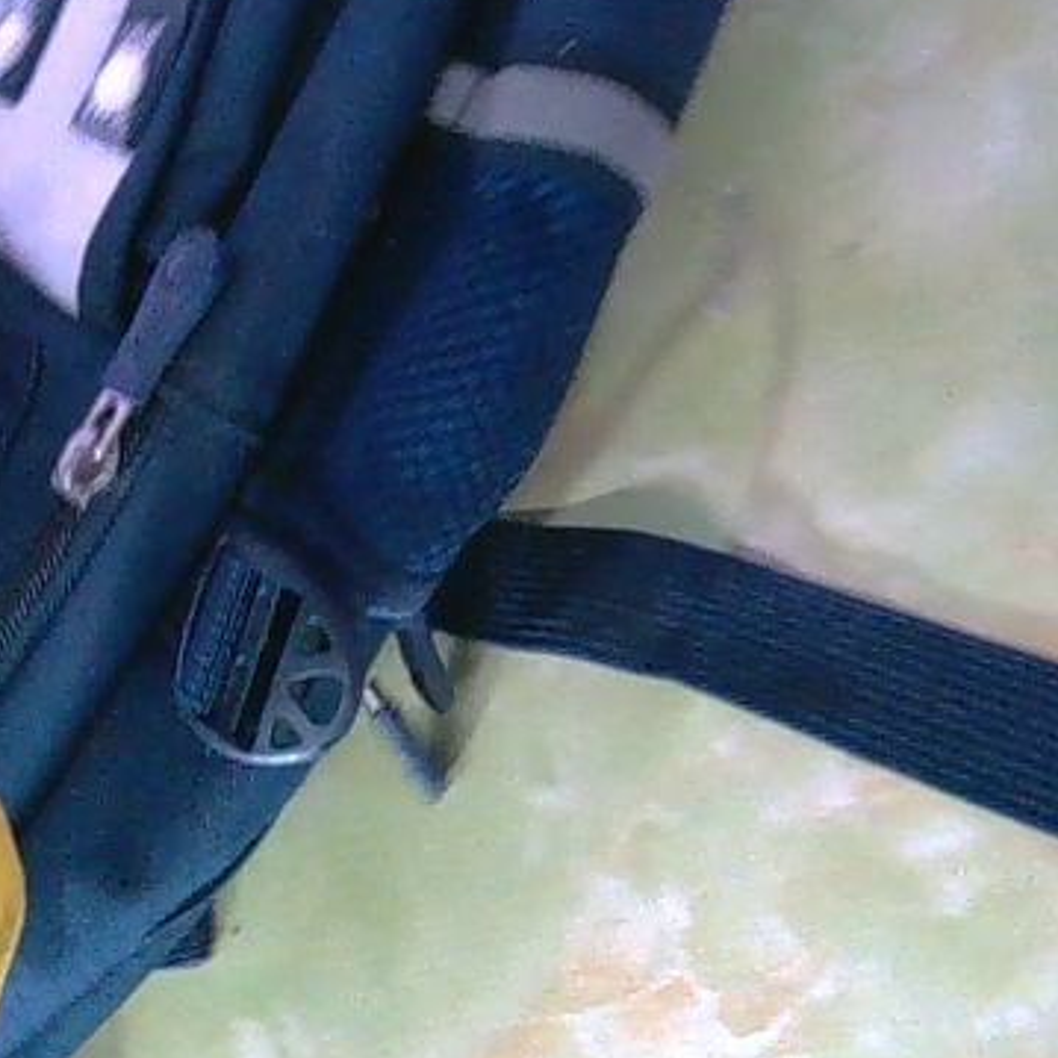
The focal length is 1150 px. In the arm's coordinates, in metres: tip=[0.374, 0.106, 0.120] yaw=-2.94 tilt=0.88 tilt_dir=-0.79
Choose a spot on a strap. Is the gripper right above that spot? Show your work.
Strap: pixel (867, 676)
Going straight down, the gripper lands at: (945, 758)
Error right in the image ≈ -0.011 m
Error up in the image ≈ 0.012 m
Image right, in the arm's axes = (cos(yaw), sin(yaw)) = (cos(-2.94), sin(-2.94)) = (-0.980, -0.200)
Image up, in the arm's axes = (-sin(yaw), cos(yaw)) = (0.200, -0.980)
Move = error right * image right + error up * image up = -0.011 * (-0.980, -0.200) + 0.012 * (0.200, -0.980) = (0.013, -0.010) m
Goal = tip + move = (0.374, 0.106) + (0.013, -0.010) = (0.387, 0.096) m
Distance to move = sqrt(0.013^2 + (-0.010)^2) = 0.016 m
Lined up (within 0.02 m)? 0.016 < 0.02, so yes
